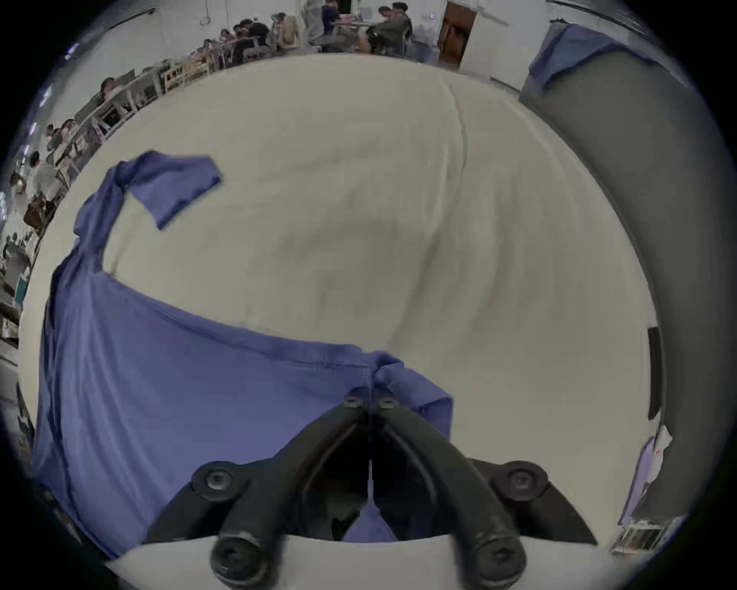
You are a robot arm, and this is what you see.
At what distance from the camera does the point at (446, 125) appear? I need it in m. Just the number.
0.247
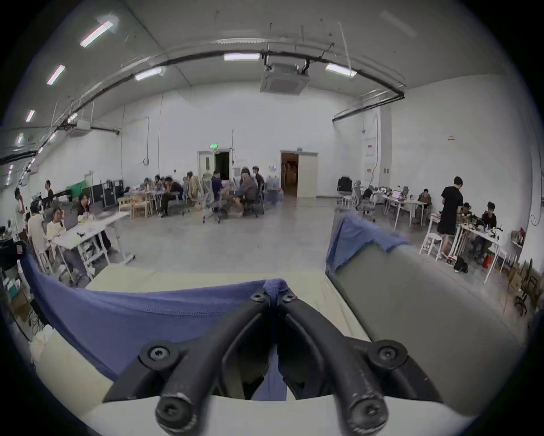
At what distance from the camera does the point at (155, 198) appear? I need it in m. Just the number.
4.190
